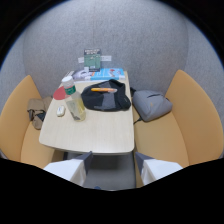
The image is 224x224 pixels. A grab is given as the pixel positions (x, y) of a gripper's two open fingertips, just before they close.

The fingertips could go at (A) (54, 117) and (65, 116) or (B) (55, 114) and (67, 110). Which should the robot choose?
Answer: B

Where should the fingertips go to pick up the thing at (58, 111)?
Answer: [[54, 113], [68, 111]]

